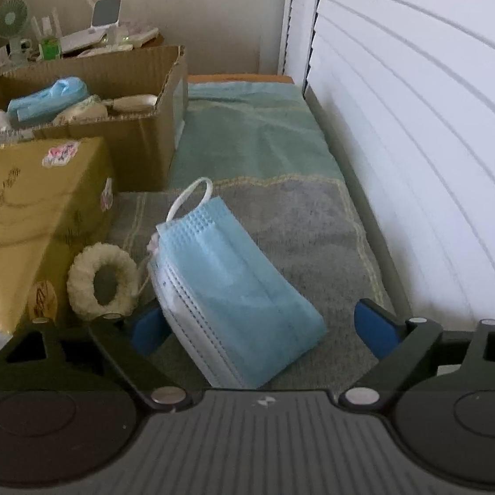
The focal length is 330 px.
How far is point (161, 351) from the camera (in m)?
0.146
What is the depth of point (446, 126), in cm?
14.6
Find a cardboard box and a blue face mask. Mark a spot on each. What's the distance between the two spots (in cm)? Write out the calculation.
Cardboard box: at (141, 142), depth ≈ 19.4 cm
Blue face mask: at (237, 317), depth ≈ 13.1 cm
Difference in the image plane ≈ 11.3 cm
Depth difference = 19.4 − 13.1 = 6.3 cm
Distance = √(difference in the image plane² + depth difference²) = √(11.3² + 6.3²) = 12.9 cm
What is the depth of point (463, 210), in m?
0.138
